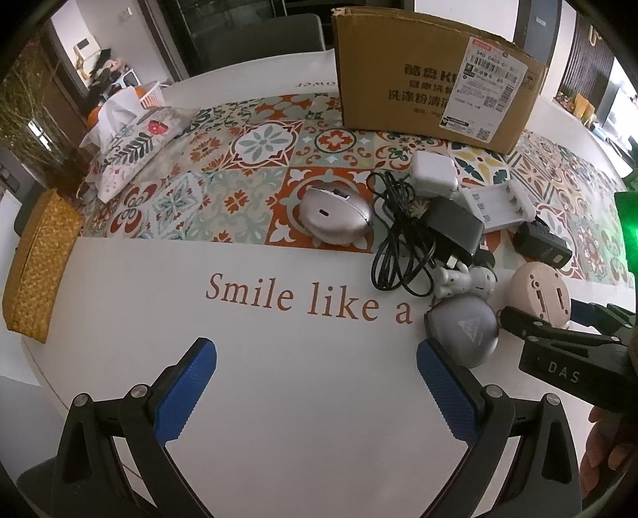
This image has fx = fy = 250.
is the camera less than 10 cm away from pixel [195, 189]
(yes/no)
No
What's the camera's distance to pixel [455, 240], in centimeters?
16.3 cm
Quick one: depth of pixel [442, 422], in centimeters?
13.9 cm
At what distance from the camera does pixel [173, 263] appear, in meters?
0.223 m
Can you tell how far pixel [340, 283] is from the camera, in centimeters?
19.2 cm
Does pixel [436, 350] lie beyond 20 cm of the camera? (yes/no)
No
